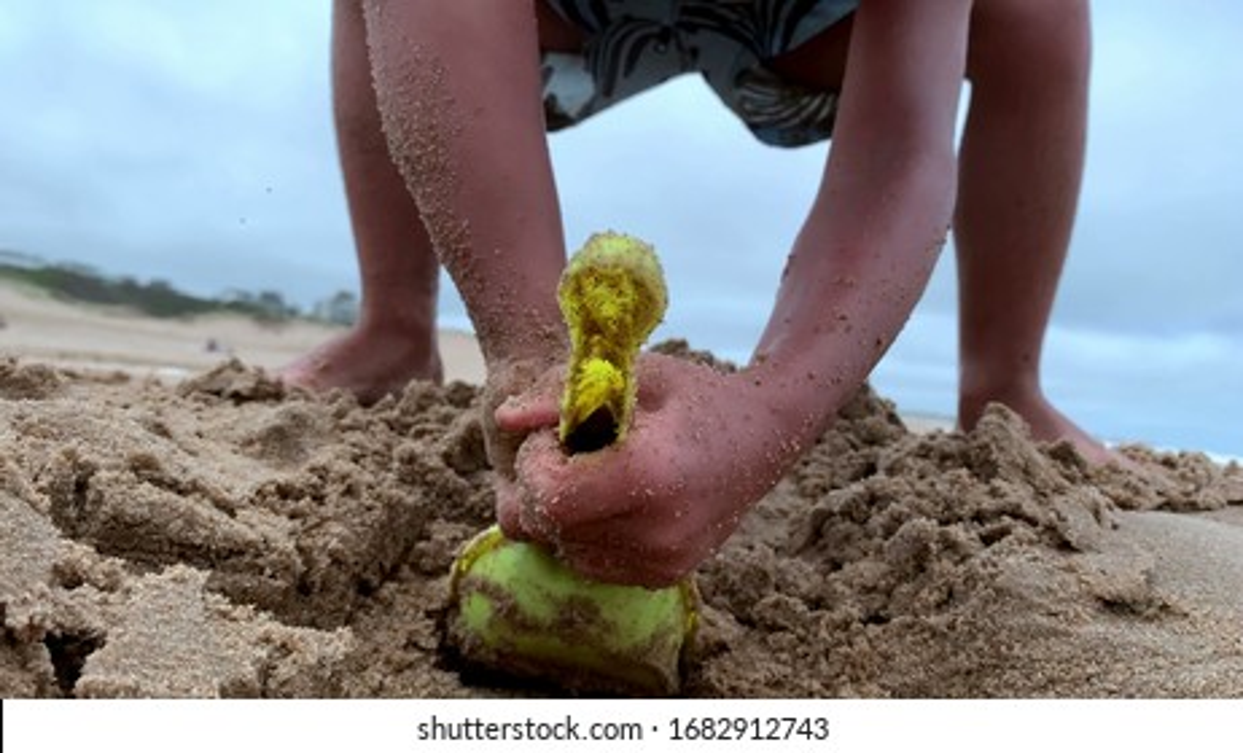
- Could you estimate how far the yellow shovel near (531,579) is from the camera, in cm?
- 80.3 cm
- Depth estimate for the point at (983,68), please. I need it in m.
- 1.196 m
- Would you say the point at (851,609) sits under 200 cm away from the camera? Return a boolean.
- True
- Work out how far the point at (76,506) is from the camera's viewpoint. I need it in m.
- 0.806 m
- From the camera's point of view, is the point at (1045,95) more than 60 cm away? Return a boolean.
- True
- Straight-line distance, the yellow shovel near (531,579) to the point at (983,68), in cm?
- 50.9 cm
